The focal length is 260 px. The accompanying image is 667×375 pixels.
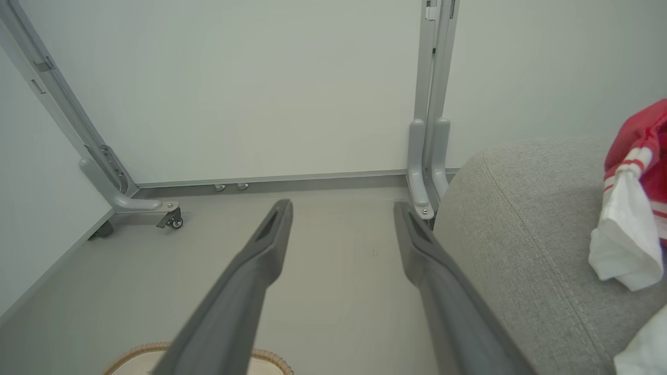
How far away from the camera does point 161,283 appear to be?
0.637 meters

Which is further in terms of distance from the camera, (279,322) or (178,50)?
(178,50)

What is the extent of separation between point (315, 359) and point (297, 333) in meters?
0.060

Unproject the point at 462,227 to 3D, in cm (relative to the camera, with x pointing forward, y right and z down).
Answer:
(32.7, 16.6, 5.3)

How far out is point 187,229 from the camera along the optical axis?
787 millimetres

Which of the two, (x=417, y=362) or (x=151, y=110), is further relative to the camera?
(x=151, y=110)

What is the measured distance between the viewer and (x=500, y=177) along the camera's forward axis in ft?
1.007

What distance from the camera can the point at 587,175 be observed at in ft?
0.838

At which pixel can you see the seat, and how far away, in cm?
[520,223], 25.1 cm

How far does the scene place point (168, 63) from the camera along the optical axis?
0.635m

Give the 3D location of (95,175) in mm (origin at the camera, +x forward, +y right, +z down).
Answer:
(701, -672, -30)

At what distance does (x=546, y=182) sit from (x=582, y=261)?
10.0 centimetres

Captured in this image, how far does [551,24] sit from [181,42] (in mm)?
841

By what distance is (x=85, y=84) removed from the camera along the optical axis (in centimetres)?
67.6

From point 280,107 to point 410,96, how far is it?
0.343 m

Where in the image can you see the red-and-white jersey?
(633, 208)

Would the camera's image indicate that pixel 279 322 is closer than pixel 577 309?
No

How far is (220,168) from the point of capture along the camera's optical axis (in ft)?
2.693

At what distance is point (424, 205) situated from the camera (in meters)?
0.659
